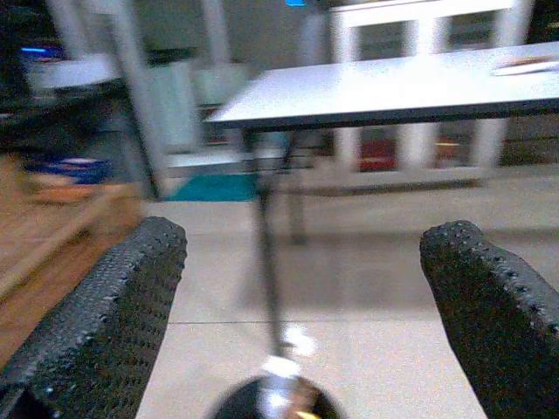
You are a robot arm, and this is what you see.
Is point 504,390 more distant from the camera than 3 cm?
Yes.

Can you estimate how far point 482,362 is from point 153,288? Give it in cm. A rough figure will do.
7 cm or so.

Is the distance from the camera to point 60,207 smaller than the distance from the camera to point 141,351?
No.

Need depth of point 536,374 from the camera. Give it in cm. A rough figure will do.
Somewhere near 6 cm.

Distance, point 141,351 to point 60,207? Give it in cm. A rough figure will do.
Just about 105 cm.

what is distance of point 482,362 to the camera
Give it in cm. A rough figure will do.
It's 7 cm away.

